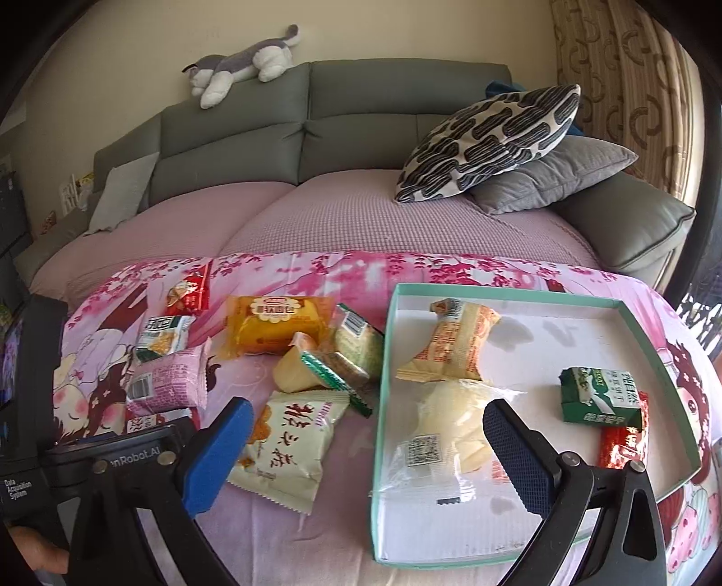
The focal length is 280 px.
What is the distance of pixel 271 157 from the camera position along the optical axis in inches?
32.15

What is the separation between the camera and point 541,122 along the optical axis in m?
0.298

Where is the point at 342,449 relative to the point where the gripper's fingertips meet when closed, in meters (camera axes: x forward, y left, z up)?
(0.043, 0.017, -0.052)

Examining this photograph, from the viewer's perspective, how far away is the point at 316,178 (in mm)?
795

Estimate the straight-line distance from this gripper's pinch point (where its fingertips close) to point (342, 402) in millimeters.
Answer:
61

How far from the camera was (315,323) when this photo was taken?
0.223 metres

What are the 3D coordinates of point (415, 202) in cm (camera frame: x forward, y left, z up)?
(47.5, -9.1, 21.4)

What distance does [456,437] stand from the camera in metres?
0.129

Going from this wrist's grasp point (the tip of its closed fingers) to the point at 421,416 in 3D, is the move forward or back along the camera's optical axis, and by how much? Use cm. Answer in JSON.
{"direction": "forward", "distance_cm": 2.0}

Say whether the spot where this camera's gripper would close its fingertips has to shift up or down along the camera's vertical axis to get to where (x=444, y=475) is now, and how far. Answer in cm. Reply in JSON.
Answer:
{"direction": "down", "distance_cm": 4.0}

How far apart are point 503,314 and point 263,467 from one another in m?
0.256

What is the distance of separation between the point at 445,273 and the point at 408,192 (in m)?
0.232

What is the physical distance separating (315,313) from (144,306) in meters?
0.270

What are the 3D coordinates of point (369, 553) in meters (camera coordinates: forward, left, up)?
(0.119, -0.002, -0.136)

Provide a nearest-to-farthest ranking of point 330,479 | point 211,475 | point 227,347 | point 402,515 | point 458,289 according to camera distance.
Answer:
point 211,475 → point 402,515 → point 330,479 → point 227,347 → point 458,289

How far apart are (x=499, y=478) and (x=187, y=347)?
0.996 ft

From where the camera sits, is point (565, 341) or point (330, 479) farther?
point (565, 341)

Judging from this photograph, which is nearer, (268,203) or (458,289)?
(458,289)

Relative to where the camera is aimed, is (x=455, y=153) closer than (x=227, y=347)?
No

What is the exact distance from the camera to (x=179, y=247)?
0.482 m

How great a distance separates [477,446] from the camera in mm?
130

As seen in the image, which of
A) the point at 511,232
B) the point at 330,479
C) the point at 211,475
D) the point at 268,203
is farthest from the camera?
the point at 268,203

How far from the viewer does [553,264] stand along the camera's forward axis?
0.341 meters

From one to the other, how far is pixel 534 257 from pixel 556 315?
0.504ft

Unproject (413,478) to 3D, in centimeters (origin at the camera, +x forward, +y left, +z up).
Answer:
(12.4, -2.4, -8.2)

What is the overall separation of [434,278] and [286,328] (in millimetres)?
181

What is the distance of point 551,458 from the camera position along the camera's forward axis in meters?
0.063
